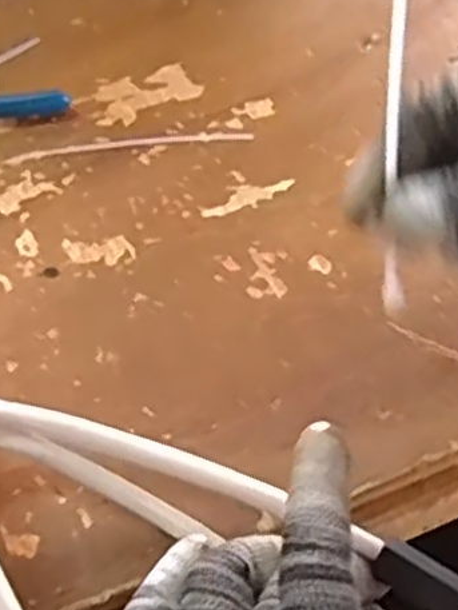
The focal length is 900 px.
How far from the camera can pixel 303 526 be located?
256mm

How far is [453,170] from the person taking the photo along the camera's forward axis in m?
0.28

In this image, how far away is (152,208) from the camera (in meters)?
0.39

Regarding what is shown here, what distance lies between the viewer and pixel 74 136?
0.41 meters

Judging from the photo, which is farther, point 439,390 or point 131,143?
point 131,143

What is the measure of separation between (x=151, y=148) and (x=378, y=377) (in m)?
0.15

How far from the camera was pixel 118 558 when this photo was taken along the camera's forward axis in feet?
1.01

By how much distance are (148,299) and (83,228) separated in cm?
4.8

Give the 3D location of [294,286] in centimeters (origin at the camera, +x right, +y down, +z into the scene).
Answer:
(2.7, -0.8, 36.8)

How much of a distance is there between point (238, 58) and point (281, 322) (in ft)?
0.50

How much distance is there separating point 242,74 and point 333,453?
9.00 inches

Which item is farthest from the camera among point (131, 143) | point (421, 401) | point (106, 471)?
point (131, 143)

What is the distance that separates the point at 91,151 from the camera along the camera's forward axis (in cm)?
40.8

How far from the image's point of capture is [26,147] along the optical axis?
410 mm

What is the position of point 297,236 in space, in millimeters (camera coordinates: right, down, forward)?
(29, -29, 381)

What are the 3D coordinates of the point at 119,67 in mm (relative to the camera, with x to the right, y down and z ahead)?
(-54, -117, 438)

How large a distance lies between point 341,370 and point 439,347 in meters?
0.04

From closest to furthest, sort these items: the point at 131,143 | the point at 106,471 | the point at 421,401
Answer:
the point at 106,471
the point at 421,401
the point at 131,143

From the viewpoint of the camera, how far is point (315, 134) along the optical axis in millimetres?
413

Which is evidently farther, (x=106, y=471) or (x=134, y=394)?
(x=134, y=394)

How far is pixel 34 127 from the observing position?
0.42 m

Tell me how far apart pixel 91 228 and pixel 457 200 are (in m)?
0.17

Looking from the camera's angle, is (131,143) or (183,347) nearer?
(183,347)
